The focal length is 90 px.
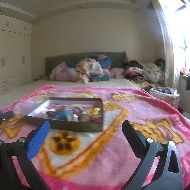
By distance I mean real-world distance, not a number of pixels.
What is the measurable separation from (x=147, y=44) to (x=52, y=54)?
9.249ft

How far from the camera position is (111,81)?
1319mm

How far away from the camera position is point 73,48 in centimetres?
219.7

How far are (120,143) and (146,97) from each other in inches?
16.84

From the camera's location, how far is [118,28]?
6.322ft

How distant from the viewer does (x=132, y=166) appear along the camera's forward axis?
0.453 feet

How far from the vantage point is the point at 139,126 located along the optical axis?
0.280 metres

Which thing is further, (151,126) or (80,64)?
(80,64)

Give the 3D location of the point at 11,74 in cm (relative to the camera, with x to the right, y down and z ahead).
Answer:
(-224.7, -58.6, 158.5)

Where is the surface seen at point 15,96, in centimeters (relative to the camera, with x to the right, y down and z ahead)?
(-80.2, 1.6, 65.0)

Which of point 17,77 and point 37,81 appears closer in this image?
point 37,81

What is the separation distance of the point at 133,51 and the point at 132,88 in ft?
6.127

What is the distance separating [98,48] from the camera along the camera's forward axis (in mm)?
2157

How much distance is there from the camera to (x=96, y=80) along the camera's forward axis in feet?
4.324

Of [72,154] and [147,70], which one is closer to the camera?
[72,154]

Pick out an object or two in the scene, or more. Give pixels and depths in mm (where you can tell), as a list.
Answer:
- shallow dark box [72,125]: 262 mm
- pink cartoon blanket [116,146]: 204 mm
- bright window [189,36]
- grey headboard [83,57]

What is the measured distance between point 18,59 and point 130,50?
10.576ft

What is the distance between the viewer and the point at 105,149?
0.197 m
